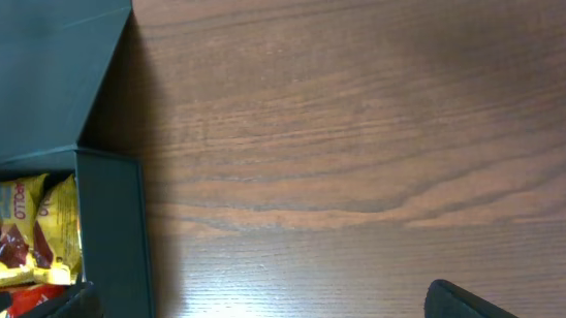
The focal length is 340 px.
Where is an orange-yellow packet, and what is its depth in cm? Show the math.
Position in the image: (9, 199)
Opposite edges: (9, 182), (19, 283)
Span in the image = √((19 - 9)² + (283 - 182)²) = 101 px
Actual span ≈ 9.7 cm
Distance = focal length · actual span / span in the image = 340 · 9.7 / 101 = 32.7 cm
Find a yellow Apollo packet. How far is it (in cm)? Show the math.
Position in the image: (58, 249)
Opposite edges: (57, 185), (57, 284)
Span in the image = 284 - 185 = 99 px
Actual span ≈ 9.3 cm
Distance = focal length · actual span / span in the image = 340 · 9.3 / 99 = 31.9 cm
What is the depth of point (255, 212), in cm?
30.1
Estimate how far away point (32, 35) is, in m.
0.377
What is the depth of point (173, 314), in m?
0.317
